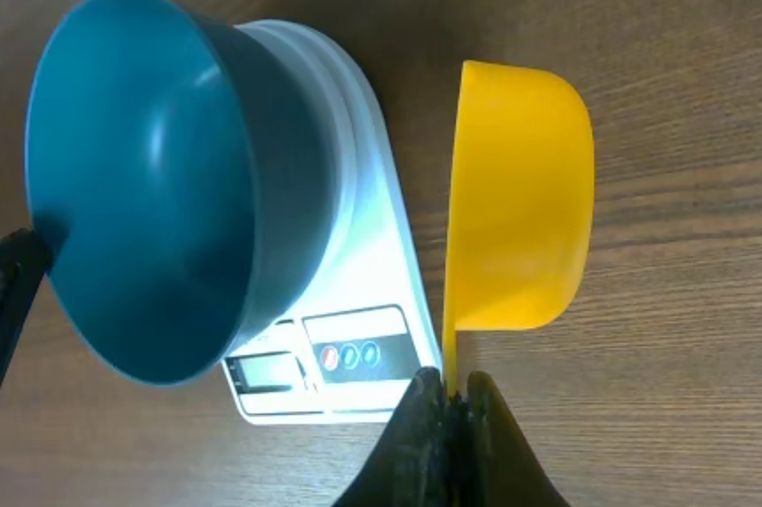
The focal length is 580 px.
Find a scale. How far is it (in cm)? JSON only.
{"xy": [322, 371], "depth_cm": 31.2}
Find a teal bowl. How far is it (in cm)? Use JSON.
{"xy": [181, 181], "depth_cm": 32.2}
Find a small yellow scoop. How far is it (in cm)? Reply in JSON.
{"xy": [520, 225], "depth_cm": 11.5}
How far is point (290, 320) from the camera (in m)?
0.316
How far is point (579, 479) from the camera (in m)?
0.264
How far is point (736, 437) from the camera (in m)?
0.229
